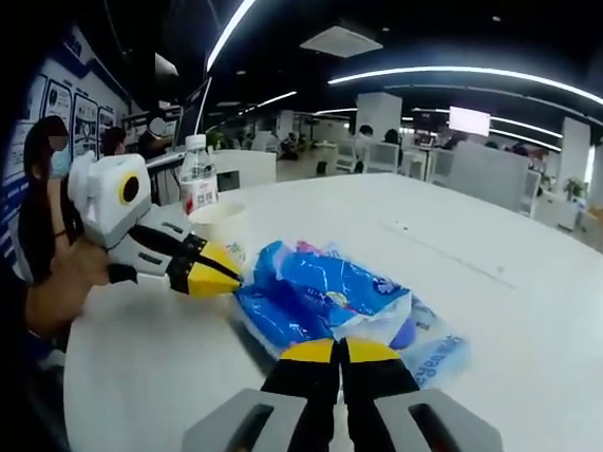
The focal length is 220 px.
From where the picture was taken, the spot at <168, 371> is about 142 mm away.
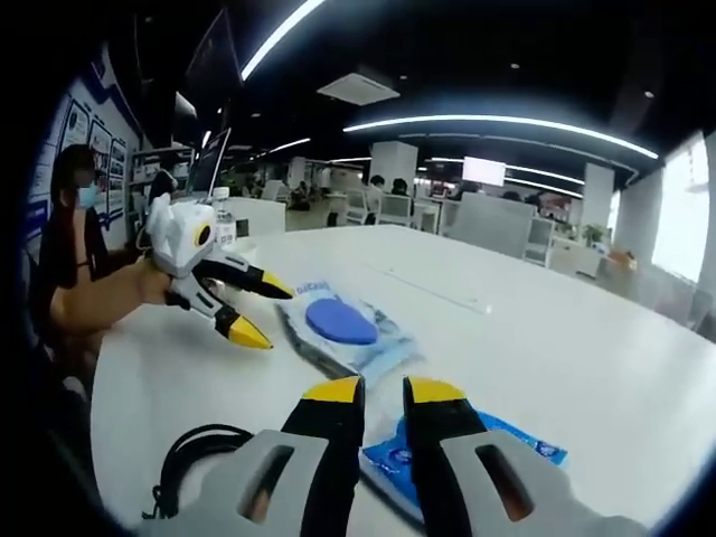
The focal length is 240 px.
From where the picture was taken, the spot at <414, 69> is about 2297 mm away.
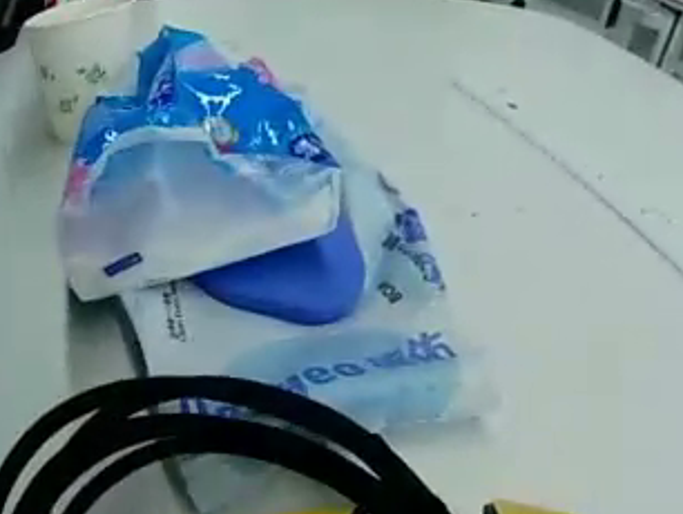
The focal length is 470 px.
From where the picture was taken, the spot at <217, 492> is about 122 mm away.
